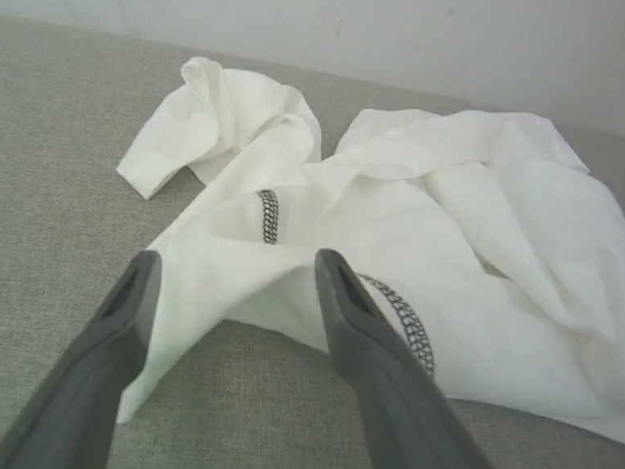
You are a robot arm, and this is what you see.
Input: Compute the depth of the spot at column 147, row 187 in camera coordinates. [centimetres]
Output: 19.9 centimetres.
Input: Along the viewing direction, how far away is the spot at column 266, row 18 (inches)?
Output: 18.3 inches.
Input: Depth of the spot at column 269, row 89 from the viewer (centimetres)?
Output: 23.5 centimetres.
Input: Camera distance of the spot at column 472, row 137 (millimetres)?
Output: 274 millimetres.
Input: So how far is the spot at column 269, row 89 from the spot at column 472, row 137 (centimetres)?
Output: 13.7 centimetres.
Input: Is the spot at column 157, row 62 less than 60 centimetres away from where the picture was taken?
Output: Yes.
